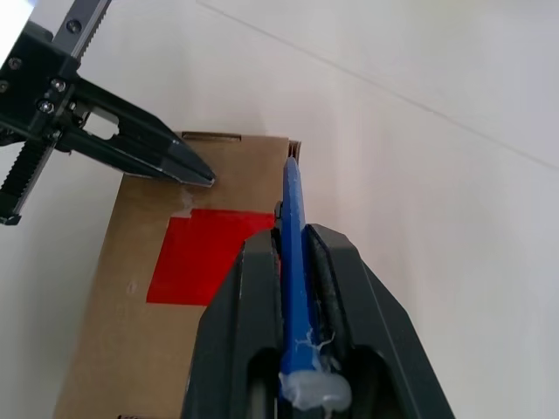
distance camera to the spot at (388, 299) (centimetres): 6
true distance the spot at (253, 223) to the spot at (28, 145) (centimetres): 11
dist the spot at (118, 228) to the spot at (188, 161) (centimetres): 5
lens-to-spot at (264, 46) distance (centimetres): 32
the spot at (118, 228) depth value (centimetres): 17
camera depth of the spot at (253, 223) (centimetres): 17
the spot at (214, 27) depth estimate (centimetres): 33
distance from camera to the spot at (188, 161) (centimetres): 17
